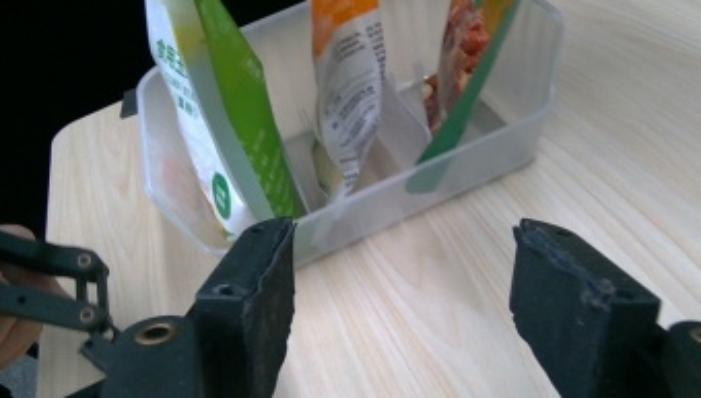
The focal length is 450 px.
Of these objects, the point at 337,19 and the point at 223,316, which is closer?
the point at 223,316

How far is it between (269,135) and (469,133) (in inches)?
5.88

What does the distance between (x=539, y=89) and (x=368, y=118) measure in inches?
4.17

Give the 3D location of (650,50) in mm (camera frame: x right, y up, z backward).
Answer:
(230, 114, -341)

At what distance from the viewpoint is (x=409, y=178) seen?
249mm

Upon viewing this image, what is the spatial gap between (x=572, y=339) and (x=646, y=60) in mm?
338

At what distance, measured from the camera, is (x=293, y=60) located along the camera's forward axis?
0.33m

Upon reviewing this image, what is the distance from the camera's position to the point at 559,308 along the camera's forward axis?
8.5cm

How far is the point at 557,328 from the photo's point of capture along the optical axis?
86 mm

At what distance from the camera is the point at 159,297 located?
11.68 inches

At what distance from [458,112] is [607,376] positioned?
170 millimetres

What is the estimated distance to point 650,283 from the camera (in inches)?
8.98

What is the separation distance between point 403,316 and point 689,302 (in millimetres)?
145

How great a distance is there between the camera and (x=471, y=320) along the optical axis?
0.24 metres

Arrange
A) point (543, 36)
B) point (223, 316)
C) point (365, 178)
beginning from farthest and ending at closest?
point (365, 178) → point (543, 36) → point (223, 316)

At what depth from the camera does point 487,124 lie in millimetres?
325

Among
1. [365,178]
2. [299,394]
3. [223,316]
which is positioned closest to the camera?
[223,316]

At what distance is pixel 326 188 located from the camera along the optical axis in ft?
0.84

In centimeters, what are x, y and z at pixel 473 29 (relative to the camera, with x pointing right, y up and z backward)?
(6.5, 8.9, -23.9)

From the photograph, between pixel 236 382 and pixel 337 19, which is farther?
pixel 337 19

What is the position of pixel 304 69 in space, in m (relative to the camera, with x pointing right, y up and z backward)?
(-0.034, 0.097, -0.339)

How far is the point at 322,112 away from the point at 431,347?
5.37 inches

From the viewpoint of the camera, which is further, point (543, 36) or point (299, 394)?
point (543, 36)
